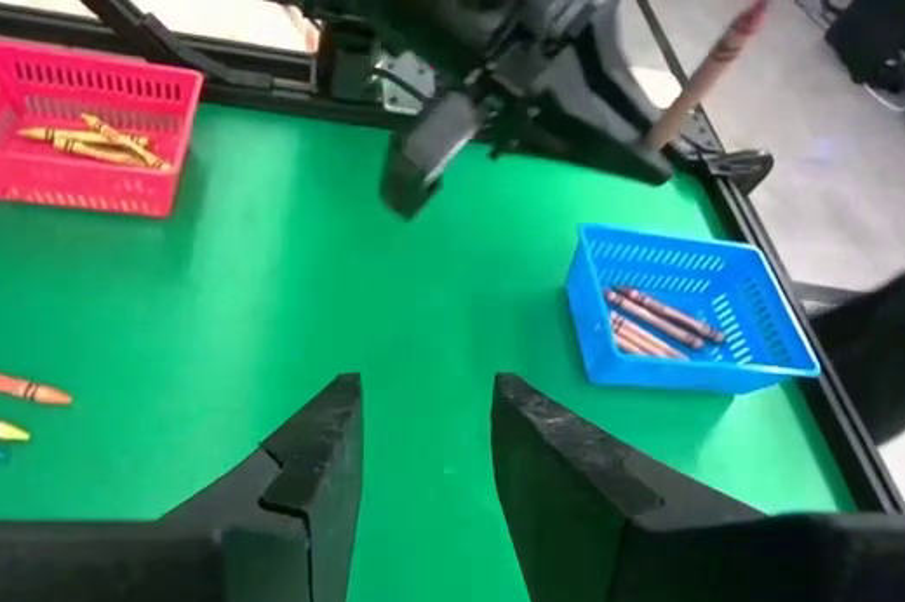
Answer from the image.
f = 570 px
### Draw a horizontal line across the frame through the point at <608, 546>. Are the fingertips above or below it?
above

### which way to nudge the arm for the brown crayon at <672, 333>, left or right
right

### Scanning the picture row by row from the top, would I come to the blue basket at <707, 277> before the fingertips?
yep

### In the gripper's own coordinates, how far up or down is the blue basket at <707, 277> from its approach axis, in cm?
7.9 centimeters down

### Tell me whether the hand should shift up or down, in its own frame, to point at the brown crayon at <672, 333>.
down

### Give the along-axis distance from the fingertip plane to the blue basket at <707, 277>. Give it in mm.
about 335 millimeters

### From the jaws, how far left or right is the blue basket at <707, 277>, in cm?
24.7 centimeters right

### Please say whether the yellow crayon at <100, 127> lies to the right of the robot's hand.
nope

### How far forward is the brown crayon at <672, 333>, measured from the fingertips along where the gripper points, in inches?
about 11.8 inches

